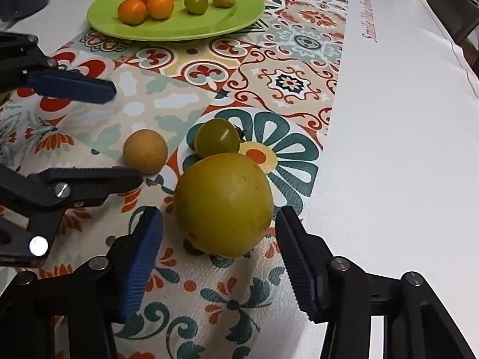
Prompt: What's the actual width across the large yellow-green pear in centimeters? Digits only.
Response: 4.5

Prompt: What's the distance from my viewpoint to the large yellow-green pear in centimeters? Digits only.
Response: 10.7

